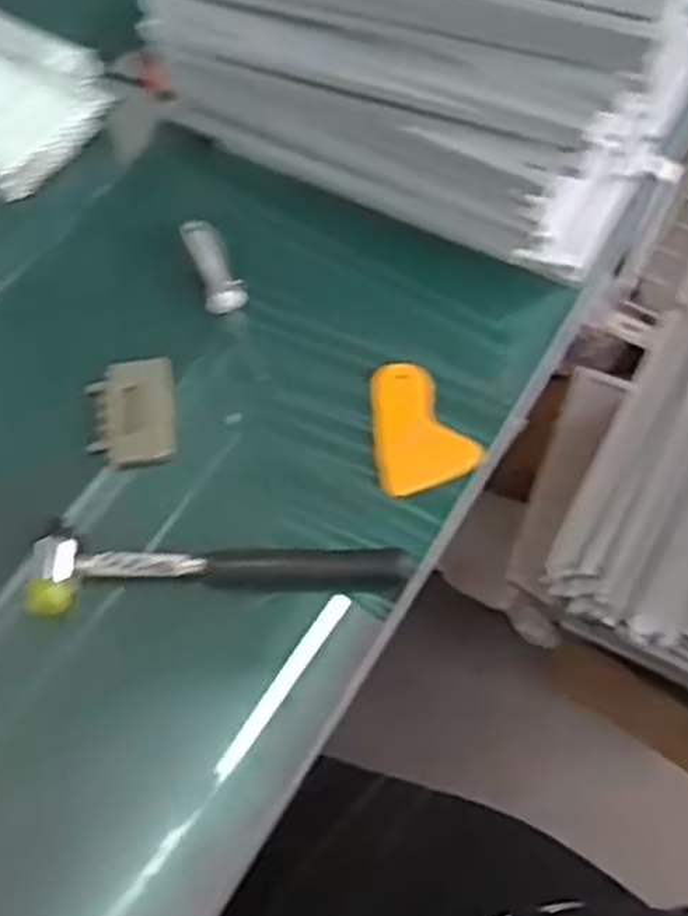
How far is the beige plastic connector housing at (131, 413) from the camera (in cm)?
66.1
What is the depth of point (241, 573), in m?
0.582
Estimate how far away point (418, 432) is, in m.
0.645
